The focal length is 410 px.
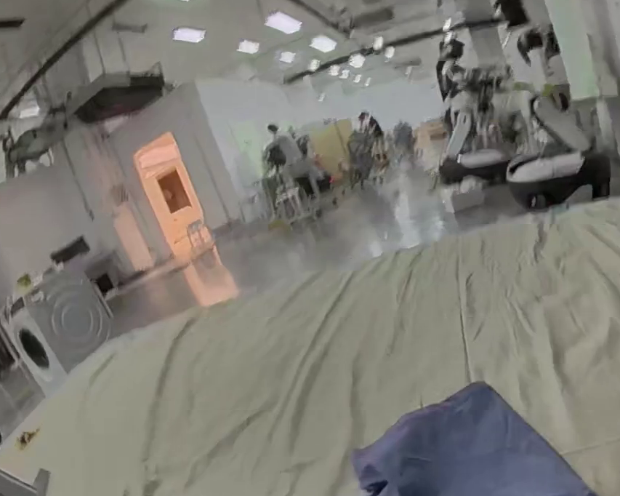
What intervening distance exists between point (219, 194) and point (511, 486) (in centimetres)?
768.3

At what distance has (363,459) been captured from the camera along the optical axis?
36.9 cm

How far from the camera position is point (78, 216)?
24.923 feet

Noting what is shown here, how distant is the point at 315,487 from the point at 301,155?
6517 millimetres

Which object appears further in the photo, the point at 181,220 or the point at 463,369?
the point at 181,220

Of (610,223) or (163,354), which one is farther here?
(163,354)

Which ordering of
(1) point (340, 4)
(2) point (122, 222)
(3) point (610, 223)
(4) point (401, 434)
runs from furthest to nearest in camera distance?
(2) point (122, 222)
(1) point (340, 4)
(3) point (610, 223)
(4) point (401, 434)

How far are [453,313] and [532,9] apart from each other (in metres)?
5.923

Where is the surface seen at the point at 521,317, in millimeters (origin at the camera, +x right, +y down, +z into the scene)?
(289, 87, 510)

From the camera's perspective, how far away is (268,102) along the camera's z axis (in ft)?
25.510

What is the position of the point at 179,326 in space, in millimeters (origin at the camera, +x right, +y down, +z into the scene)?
(-387, 208, 1181)

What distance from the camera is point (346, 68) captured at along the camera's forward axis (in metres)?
7.438

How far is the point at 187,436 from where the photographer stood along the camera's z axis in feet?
1.851

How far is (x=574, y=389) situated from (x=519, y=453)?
0.359ft

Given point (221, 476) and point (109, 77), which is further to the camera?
point (109, 77)

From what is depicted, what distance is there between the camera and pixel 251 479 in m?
0.414

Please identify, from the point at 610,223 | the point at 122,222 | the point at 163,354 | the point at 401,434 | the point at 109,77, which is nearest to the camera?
the point at 401,434

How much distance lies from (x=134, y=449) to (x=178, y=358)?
1.063ft

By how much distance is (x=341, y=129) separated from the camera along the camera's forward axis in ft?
22.816

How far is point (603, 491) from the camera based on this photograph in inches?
8.53

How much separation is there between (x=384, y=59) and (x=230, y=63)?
9.546ft

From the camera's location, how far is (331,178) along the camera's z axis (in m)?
6.919

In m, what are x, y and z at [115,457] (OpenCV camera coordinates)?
(-0.347, 0.316, 0.597)
